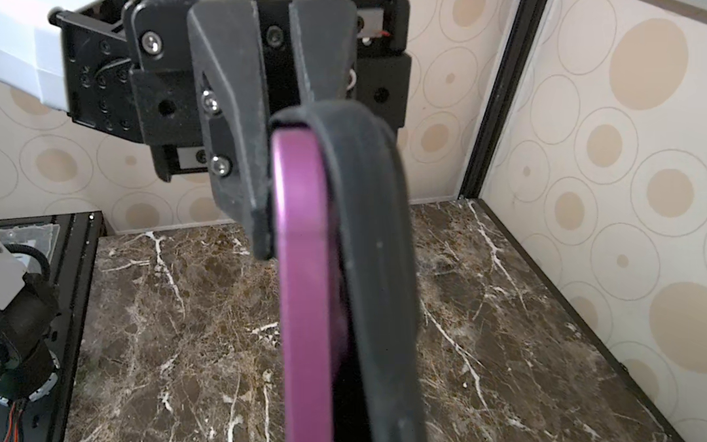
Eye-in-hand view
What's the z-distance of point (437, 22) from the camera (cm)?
74.0 cm.

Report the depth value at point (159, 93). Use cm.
15.1 cm.

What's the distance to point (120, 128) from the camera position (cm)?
23.2 cm.

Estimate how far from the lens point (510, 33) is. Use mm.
793 mm.

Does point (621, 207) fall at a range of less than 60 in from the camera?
Yes.

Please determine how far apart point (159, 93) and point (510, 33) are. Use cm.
76.8 cm.

